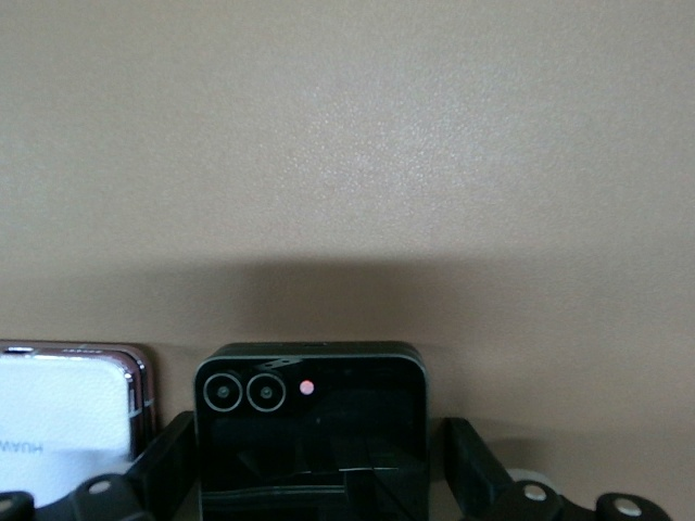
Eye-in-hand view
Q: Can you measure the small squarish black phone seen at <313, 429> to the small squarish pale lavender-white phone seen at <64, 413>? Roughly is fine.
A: 8 centimetres.
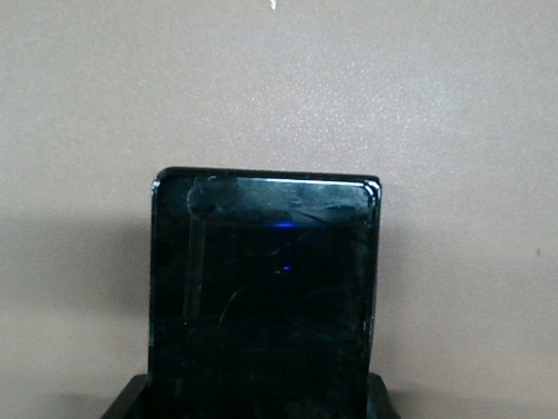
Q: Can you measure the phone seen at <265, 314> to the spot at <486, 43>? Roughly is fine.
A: 11 centimetres.
